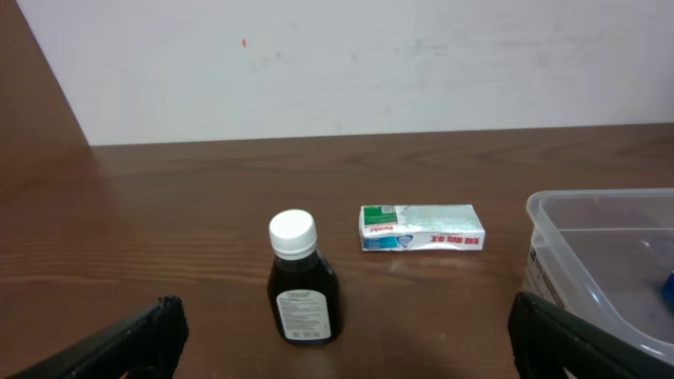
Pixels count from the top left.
Distance of the box at [398, 227] from the gripper fingertips? Answer: Roughly 9.7 inches
Distance of the bottle from the gripper fingertips? Answer: Roughly 5.6 inches
